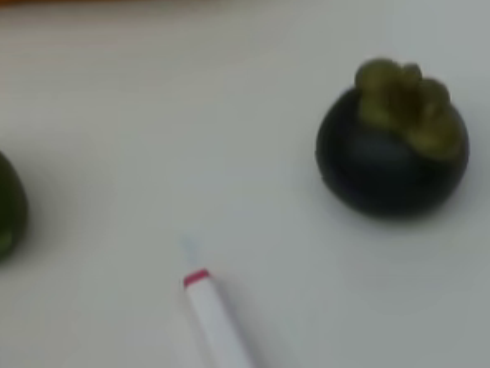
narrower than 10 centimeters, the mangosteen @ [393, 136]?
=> yep
